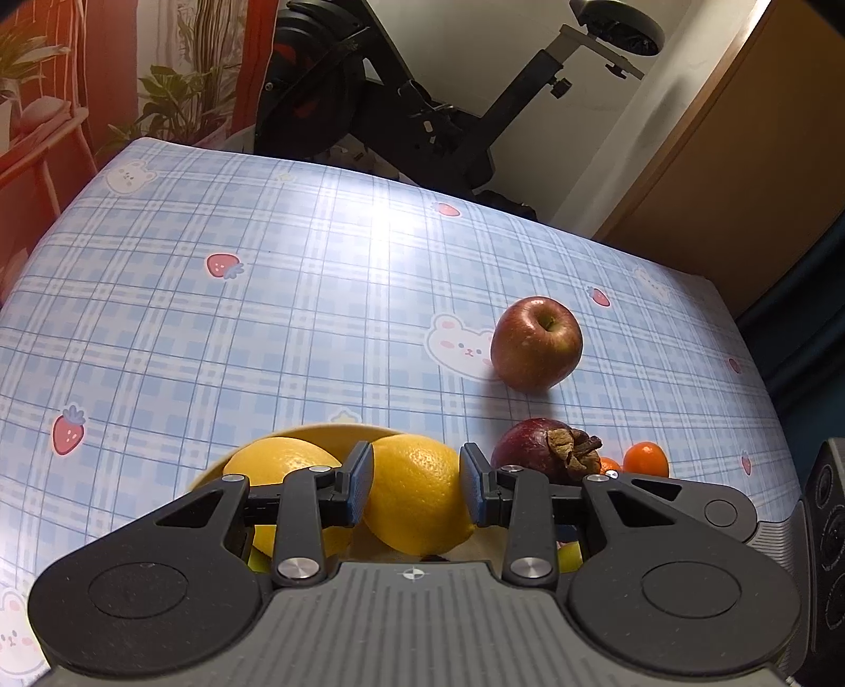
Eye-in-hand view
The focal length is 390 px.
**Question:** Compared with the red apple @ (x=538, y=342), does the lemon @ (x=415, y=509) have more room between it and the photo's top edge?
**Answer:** yes

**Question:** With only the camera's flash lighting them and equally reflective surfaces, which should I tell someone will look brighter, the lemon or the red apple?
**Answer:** the lemon

